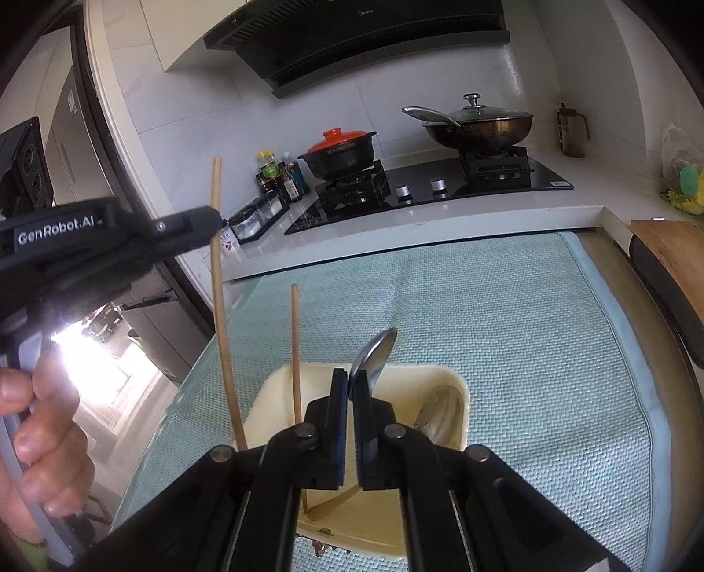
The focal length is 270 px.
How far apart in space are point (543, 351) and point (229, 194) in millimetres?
984

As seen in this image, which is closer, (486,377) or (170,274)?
(486,377)

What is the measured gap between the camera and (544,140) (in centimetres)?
67.0

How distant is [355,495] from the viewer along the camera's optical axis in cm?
22.0

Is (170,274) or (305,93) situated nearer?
(170,274)

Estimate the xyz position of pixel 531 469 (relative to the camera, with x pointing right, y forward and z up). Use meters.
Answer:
(0.174, 0.176, -0.156)

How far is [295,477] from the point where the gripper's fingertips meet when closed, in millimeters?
69

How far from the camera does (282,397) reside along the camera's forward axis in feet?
0.71

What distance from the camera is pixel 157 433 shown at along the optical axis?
377 millimetres

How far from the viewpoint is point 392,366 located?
0.19m

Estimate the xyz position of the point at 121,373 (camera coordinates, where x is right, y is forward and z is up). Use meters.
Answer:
(-3.083, 2.629, -0.937)

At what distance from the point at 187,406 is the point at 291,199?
866 millimetres

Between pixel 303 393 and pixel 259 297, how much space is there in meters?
0.45

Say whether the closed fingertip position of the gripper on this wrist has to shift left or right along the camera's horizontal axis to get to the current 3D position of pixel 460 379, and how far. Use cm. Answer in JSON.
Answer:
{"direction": "right", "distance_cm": 7.1}

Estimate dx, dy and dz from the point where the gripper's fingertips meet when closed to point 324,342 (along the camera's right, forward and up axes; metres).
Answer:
(-0.039, 0.299, -0.023)

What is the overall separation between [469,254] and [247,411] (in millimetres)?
458

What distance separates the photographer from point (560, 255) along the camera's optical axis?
1.191ft

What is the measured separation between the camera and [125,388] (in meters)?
2.52

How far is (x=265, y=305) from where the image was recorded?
1.912ft

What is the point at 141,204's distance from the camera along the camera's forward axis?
0.55 meters

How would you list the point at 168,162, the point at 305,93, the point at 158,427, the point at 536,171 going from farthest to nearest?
the point at 305,93, the point at 168,162, the point at 536,171, the point at 158,427

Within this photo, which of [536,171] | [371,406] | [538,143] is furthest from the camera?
[538,143]

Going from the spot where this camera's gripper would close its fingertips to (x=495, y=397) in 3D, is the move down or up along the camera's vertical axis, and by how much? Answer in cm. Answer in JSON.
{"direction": "down", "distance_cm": 6.6}

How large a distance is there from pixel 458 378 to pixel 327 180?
0.76m

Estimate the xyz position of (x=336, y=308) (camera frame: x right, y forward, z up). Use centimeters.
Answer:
(-2.1, 48.1, -0.7)

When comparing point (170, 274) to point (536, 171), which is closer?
point (536, 171)

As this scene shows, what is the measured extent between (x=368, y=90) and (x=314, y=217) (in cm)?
56.9
